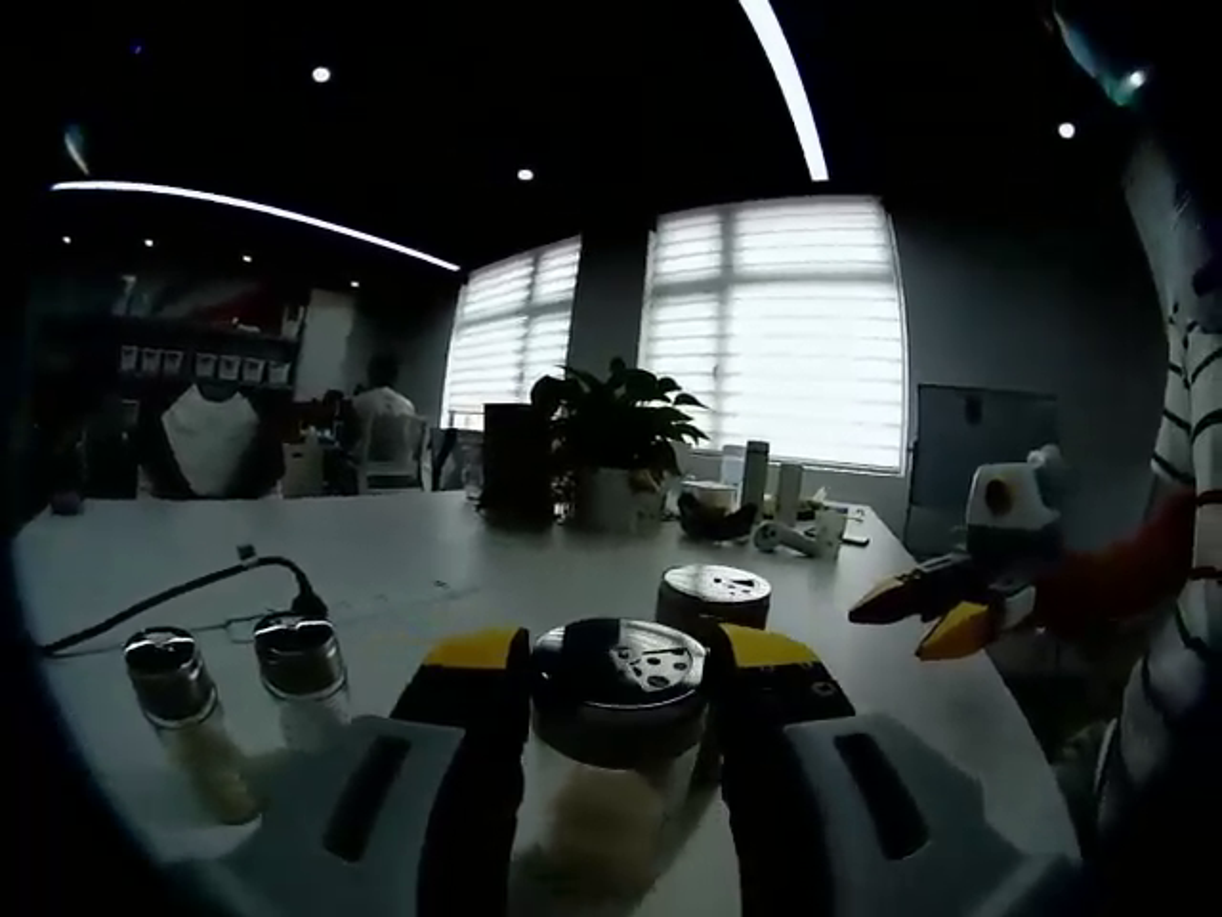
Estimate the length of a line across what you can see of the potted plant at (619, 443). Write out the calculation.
True size ≈ 30.7 cm
Opposite edges: (554, 463), (691, 423)
Size in pixels = √((691 − 554)² + (463 − 423)²) = 143 px
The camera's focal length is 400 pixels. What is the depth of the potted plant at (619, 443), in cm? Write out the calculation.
Distance from the camera = focal length × true size / size in pixels = 400 × 30.7 / 143 = 85.9 cm
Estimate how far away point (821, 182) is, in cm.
201.4
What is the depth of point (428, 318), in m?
4.333
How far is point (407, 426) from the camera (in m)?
2.304
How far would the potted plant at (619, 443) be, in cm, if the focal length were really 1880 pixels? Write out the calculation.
Distance from the camera = focal length × true size / size in pixels = 1880 × 30.7 / 143 = 403.6 cm
